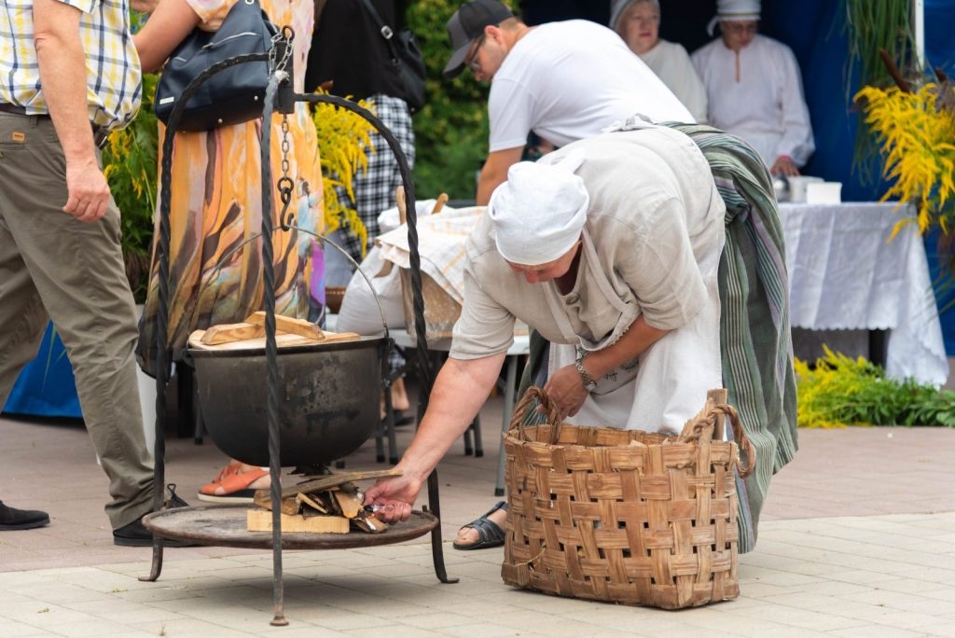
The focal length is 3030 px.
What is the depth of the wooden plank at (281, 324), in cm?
750.0
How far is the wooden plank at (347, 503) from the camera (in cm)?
720.3
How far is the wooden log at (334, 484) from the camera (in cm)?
723.0
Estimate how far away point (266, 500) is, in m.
7.27
